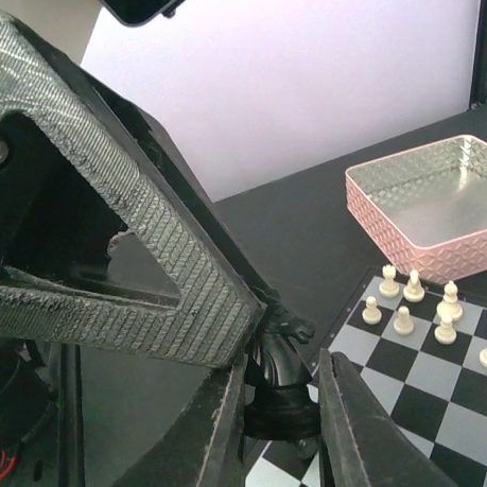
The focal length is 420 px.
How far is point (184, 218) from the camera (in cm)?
8.3
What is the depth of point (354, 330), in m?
0.35
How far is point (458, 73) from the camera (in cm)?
72.0
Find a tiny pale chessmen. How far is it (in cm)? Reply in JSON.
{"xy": [389, 290], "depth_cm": 36.7}
